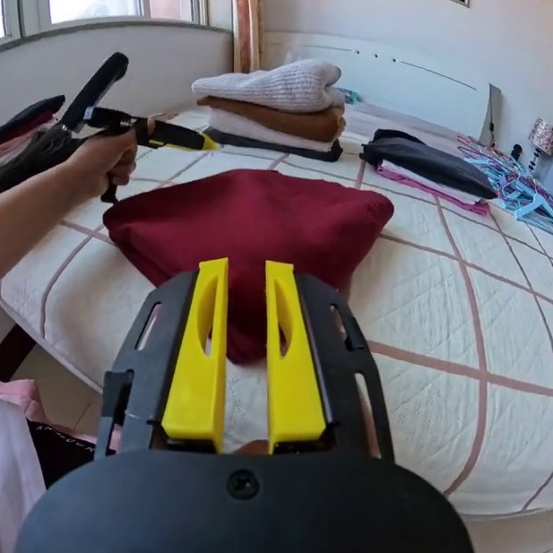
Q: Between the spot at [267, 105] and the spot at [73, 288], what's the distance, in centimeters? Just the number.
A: 57.9
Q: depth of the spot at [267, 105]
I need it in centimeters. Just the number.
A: 54.6
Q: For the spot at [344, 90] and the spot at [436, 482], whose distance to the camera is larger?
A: spot at [344, 90]
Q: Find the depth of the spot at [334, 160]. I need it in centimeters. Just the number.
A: 61.0
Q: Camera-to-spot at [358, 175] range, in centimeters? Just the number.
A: 56.3
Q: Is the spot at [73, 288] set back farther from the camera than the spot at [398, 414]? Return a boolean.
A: true
